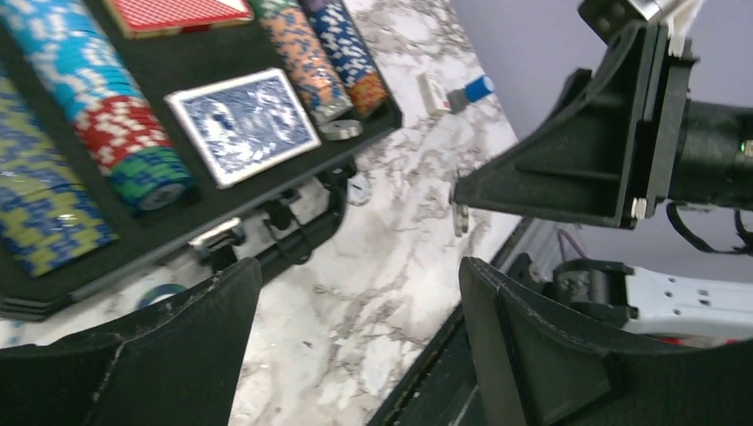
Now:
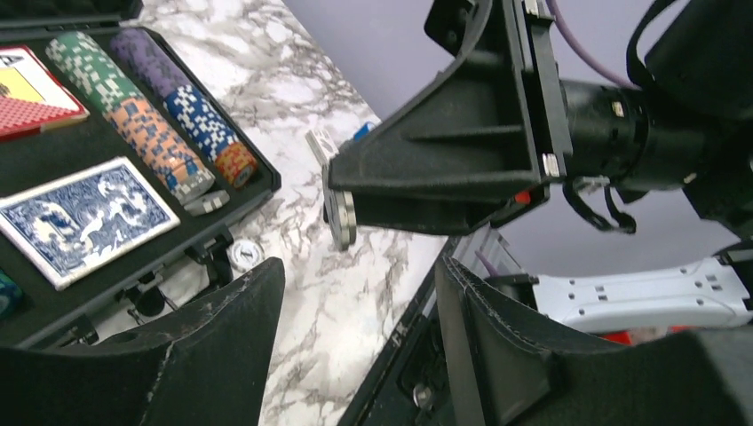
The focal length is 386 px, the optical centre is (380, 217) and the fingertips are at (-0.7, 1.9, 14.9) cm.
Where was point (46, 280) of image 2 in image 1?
[211, 178]
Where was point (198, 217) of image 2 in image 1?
[333, 142]
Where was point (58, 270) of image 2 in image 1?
[222, 169]
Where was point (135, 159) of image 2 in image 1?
[284, 72]
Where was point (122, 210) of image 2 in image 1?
[274, 122]
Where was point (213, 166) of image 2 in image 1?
[349, 93]
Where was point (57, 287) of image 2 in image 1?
[220, 185]
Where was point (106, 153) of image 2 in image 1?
[262, 61]
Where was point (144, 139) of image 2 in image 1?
[296, 53]
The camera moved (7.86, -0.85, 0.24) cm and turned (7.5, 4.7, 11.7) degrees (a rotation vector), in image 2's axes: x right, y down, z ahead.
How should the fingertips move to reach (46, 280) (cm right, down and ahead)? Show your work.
Same point in image 1: (211, 178)
Lens distortion: small
With the camera's turn undone = (211, 178) rotated by (-7.5, -4.7, -11.7) degrees = (172, 268)
Shift in x = 172 − 46 = 126 px
Pixels from centre = 172 − 380 = -208 px
Depth = (focal length × move right − pixels from centre × move ahead) / shift = (386 × 7.86 − (-208) × 0.24) / 126 = (3033.96 − (-49.92)) / 126 = 3083.88 / 126 = 24.5 cm
Right of the camera ≈ -21.5 cm
Down from the camera ≈ 4.1 cm
From the fingertips = (right, down, depth) − fingertips = (-21.5, 4.1, 24.5) − (-0.7, 1.9, 14.9) = (-20.8, 2.2, 9.6) cm
Between the fingers? no
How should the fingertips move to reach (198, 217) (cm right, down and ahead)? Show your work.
Same point in image 1: (333, 142)
Lens distortion: small
With the camera's turn undone = (333, 142) rotated by (-7.5, -4.7, -11.7) degrees = (292, 207)
Shift in x = 292 − 198 = 94 px
Pixels from centre = 292 − 380 = -88 px
Depth = (focal length × move right − pixels from centre × move ahead) / shift = (386 × 7.86 − (-88) × 0.24) / 94 = (3033.96 − (-21.12)) / 94 = 3055.08 / 94 = 32.5 cm
Right of the camera = (x − centre x) × depth / focal length = (198 − 380) × 32.5 / 386 = -15.3 cm
Down from the camera = (y − centre y) × depth / focal length = (217 − 217) × 32.5 / 386 = 0.0 cm
From the fingertips = (right, down, depth) − fingertips = (-15.3, 0.0, 32.5) − (-0.7, 1.9, 14.9) = (-14.6, -1.9, 17.6) cm
Between the fingers? no
